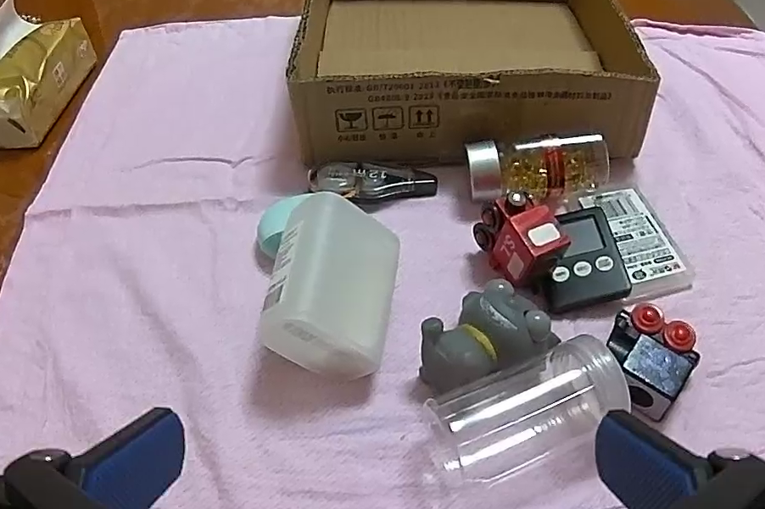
In a mirrored copy of this image, which would be further left, the white plastic bottle @ (330, 294) or the black timer? Answer in JSON.
Answer: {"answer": "the black timer"}
If this photo were printed on thin paper and viewed through the back against a light, would the black timer appear to the right or left of the white plastic bottle @ (330, 294)? Answer in JSON.
Answer: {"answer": "left"}
